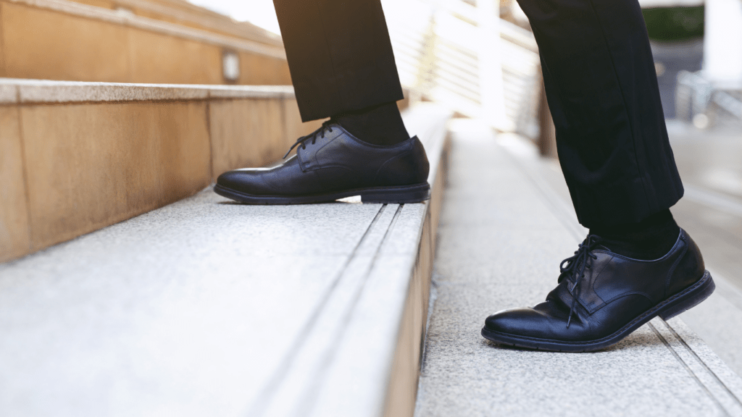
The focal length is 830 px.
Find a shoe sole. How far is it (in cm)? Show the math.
Pixel: (622, 333)
Edge pixels: (486, 337), (713, 291)
Span in the image = √((713 - 486)² + (337 - 291)²) = 232 px
Actual span ≈ 27.7 cm
Distance from the camera = focal length × actual span / span in the image = 830 × 27.7 / 232 = 99.1 cm
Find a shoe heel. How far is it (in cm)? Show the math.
Pixel: (398, 195)
Edge pixels: (361, 197), (430, 192)
Span in the image = √((430 - 361)² + (197 - 192)²) = 69 px
Actual span ≈ 9.5 cm
Distance from the camera = focal length × actual span / span in the image = 830 × 9.5 / 69 = 114.3 cm
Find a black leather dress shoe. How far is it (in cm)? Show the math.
Pixel: (606, 298)
Edge pixels: (482, 334), (702, 267)
Span in the image = √((702 - 482)² + (334 - 267)²) = 230 px
Actual span ≈ 27.3 cm
Distance from the camera = focal length × actual span / span in the image = 830 × 27.3 / 230 = 98.5 cm
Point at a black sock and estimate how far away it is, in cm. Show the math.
Pixel: (641, 237)
Edge pixels: (590, 234), (680, 232)
Span in the image = √((680 - 590)² + (234 - 232)²) = 90 px
Actual span ≈ 10.5 cm
Distance from the camera = focal length × actual span / span in the image = 830 × 10.5 / 90 = 96.8 cm
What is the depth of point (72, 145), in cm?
95.7
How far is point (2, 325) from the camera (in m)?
0.716
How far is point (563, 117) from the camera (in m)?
0.944
